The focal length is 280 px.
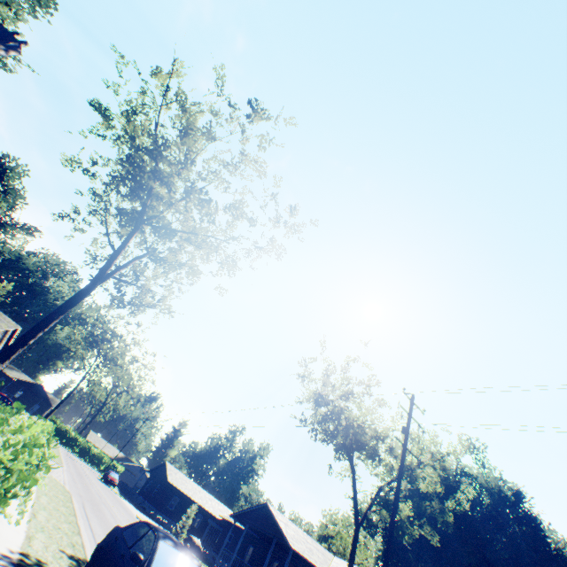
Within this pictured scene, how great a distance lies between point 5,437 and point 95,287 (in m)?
18.2

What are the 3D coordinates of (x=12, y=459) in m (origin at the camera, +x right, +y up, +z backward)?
(-1.84, -1.20, -1.93)

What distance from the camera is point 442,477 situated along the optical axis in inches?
1513

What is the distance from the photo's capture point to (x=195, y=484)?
4978cm

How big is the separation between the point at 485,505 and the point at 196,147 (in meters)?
55.4

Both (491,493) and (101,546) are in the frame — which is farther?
(491,493)

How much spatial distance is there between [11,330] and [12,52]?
27917 millimetres

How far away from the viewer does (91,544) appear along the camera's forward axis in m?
10.1

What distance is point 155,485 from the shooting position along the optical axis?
46.4 metres

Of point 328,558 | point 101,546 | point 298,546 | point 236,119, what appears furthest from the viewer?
point 328,558

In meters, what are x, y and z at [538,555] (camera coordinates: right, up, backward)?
(32.99, -35.17, -36.72)

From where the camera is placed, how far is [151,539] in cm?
597

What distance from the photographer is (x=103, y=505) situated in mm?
20312

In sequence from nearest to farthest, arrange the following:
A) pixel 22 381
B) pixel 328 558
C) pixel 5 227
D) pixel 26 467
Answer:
pixel 26 467, pixel 328 558, pixel 5 227, pixel 22 381

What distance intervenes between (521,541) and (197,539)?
43.7 meters

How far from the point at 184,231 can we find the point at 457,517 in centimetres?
4979

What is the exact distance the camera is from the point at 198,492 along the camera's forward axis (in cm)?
4759

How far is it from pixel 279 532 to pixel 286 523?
6.98 feet

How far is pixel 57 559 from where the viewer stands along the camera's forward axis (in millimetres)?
6676

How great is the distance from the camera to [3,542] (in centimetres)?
574

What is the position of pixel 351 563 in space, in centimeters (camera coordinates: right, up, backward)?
(463, -1910, -1938)

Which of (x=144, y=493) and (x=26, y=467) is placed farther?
(x=144, y=493)

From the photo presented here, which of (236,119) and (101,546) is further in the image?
(236,119)
